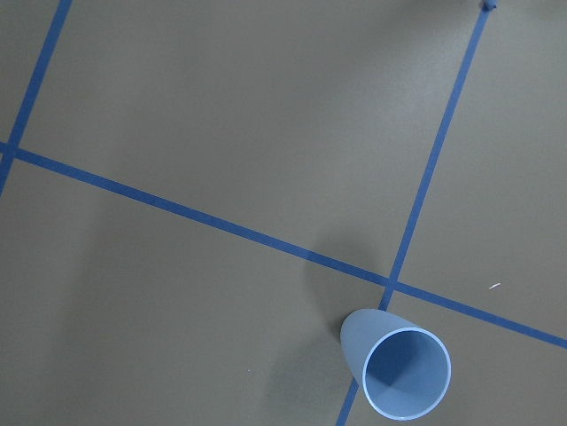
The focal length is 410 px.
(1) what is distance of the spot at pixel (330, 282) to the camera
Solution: 17.2 inches
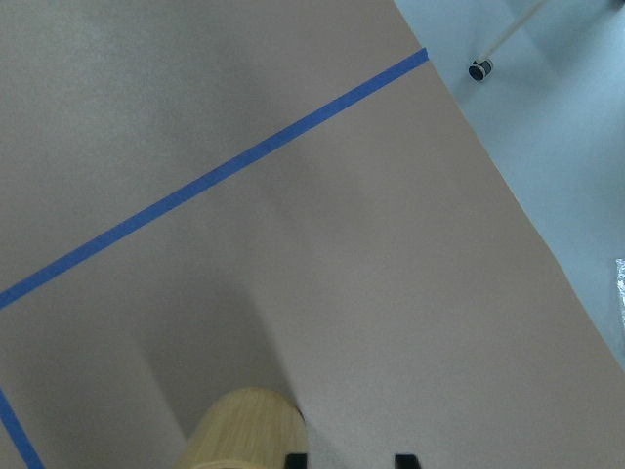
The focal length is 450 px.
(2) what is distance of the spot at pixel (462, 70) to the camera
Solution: 47.4 inches
